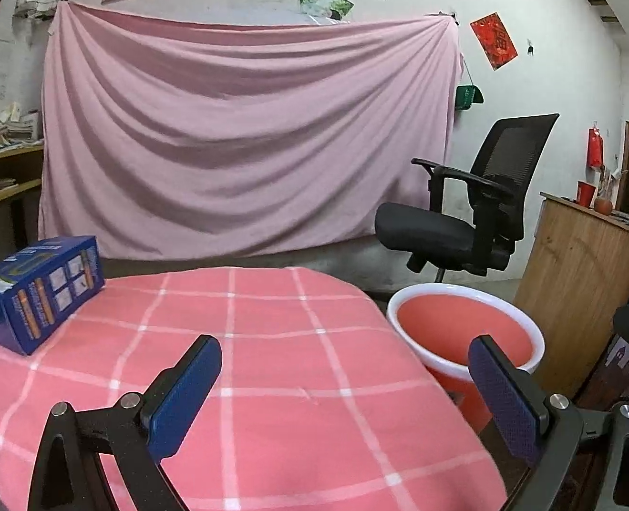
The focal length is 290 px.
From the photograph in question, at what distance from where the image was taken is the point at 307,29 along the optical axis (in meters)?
0.911

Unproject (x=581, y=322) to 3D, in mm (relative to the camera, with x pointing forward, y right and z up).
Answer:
(560, 759, -198)

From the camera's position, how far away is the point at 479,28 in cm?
107.4

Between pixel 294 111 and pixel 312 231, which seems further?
pixel 312 231

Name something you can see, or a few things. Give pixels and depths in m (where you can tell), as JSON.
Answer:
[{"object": "pink sheet", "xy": [245, 133], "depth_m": 1.003}, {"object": "blue cardboard box", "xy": [37, 293]}]

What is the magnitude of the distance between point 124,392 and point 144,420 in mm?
191

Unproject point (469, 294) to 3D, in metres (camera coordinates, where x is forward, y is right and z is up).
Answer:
(0.520, 0.305, -0.079)

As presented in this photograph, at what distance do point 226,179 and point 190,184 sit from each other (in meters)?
0.139

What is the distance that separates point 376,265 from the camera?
1440mm

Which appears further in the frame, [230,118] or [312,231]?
[312,231]

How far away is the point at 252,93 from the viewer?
979 millimetres

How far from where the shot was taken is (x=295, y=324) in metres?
0.349

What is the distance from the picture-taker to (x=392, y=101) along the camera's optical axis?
1109 mm

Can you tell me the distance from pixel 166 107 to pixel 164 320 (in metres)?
0.929

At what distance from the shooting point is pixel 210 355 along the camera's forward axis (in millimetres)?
100

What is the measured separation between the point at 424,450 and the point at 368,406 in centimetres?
6.3

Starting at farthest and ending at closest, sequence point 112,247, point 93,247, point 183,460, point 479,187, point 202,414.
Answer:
point 112,247 > point 479,187 > point 93,247 > point 202,414 > point 183,460

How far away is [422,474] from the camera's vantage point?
15.0 centimetres
